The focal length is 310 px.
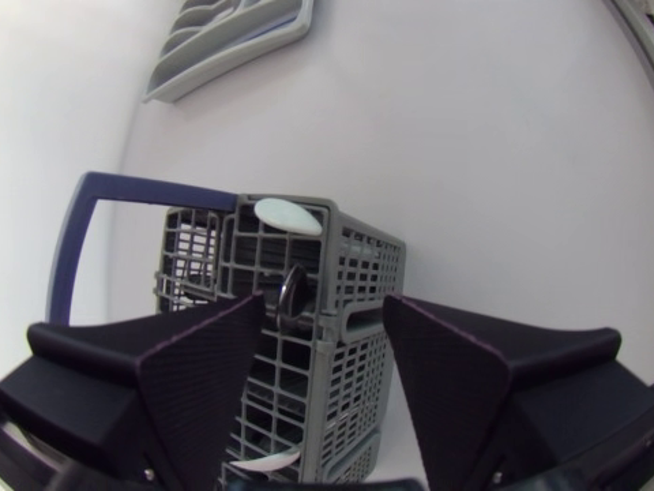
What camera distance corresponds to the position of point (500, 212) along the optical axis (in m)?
0.202

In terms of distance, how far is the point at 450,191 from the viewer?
224mm

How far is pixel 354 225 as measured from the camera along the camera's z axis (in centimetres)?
15.7

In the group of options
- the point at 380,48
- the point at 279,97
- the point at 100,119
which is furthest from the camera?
the point at 100,119

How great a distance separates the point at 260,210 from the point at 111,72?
76.5 centimetres

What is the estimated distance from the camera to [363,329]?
0.561 ft

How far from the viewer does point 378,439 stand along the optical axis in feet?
0.706

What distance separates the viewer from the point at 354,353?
0.167m

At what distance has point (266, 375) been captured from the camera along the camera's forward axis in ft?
0.489

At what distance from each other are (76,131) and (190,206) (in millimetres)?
633

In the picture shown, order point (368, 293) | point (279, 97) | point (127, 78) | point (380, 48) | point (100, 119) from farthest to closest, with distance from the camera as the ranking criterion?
point (127, 78) > point (100, 119) > point (279, 97) > point (380, 48) > point (368, 293)

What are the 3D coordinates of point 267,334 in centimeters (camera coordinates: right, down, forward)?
(-2.9, 4.5, 14.8)

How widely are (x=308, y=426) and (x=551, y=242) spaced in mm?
196

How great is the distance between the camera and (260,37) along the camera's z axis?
0.312 m

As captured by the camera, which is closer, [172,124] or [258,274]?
[258,274]

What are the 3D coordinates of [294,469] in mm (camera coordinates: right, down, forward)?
(-16, 120, 133)

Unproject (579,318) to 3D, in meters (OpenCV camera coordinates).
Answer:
(0.179, 0.056, 0.161)

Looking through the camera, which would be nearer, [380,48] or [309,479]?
[309,479]

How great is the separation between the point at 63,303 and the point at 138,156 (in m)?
0.570

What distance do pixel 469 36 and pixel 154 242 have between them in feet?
1.666

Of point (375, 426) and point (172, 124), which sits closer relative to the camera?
point (375, 426)

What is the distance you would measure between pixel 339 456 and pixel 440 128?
9.98 inches

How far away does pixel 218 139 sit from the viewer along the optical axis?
38.4cm
